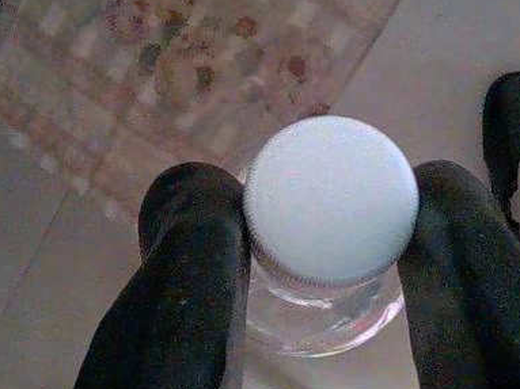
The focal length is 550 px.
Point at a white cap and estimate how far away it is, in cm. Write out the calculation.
Position in the image: (331, 191)
Edges: (245, 201), (417, 201)
Span in the image = 417 - 245 = 172 px
Real span ~ 2.7 cm
Depth = focal length * real span / span in the image = 550 * 2.7 / 172 = 8.6 cm
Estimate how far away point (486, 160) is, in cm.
60.9
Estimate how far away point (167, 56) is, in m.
0.662
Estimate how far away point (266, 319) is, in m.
0.113
